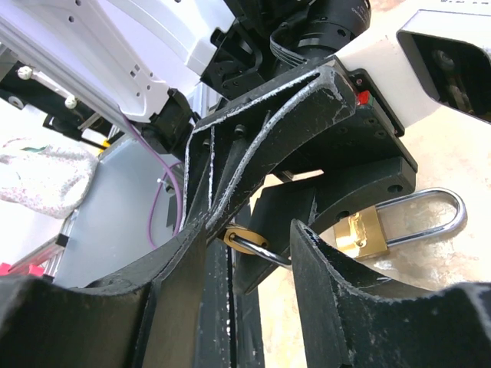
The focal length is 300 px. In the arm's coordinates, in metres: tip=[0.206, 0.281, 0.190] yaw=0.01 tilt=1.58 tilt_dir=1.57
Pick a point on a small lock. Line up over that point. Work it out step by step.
Small lock: at (360, 238)
Where the gripper would land: (285, 253)
Offset right in the picture ≈ 0.014 m
Offset up in the picture ≈ 0.067 m
Picture right, in the arm's axes = (cos(yaw), sin(yaw)) = (cos(0.01), sin(0.01)) = (1.000, 0.010)
Picture up, in the arm's axes = (-sin(yaw), cos(yaw)) = (-0.010, 1.000)
Move = offset right × picture right + offset up × picture up = 0.014 × (1.000, 0.010) + 0.067 × (-0.010, 1.000) = (0.013, 0.067) m
New position = tip + move = (0.206, 0.281) + (0.013, 0.067) = (0.219, 0.348) m
Distance to move = √(0.013² + 0.067²) = 0.068 m
Lined up already (within 0.02 m)? 0.068 ≥ 0.02, so no
